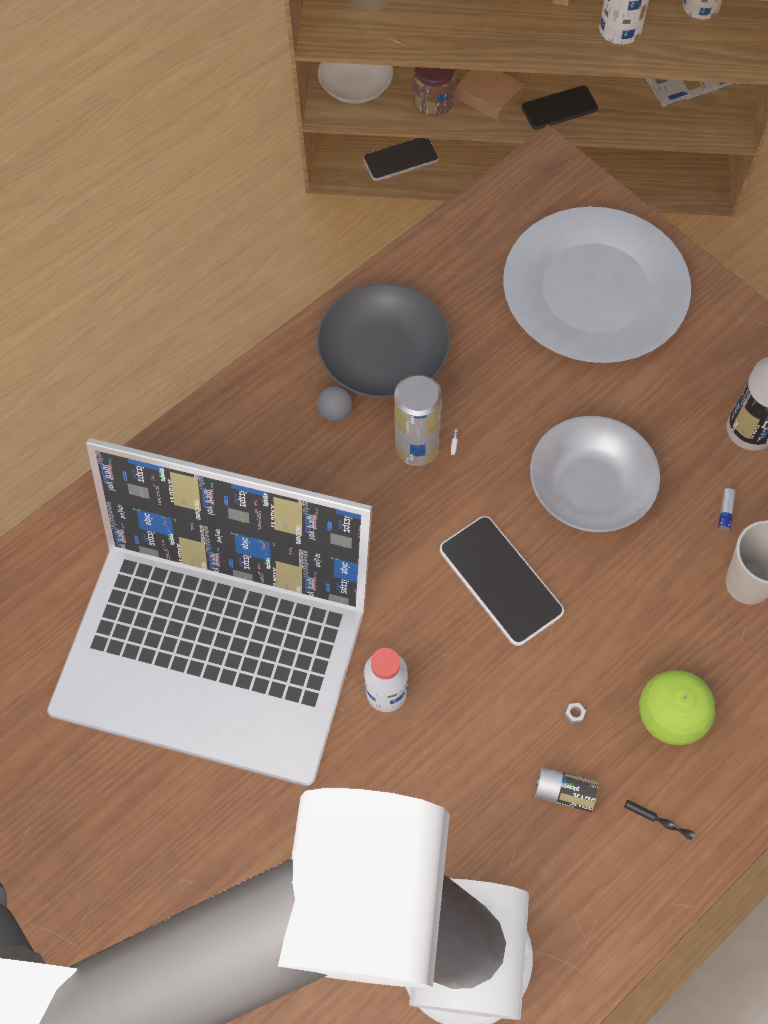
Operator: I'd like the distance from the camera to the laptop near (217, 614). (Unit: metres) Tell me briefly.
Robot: 1.37 meters.
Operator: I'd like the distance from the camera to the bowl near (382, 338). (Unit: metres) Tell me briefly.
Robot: 1.52 meters.
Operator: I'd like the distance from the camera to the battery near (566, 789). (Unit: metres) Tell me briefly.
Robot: 1.26 meters.
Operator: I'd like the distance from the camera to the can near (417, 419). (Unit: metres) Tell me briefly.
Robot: 1.34 meters.
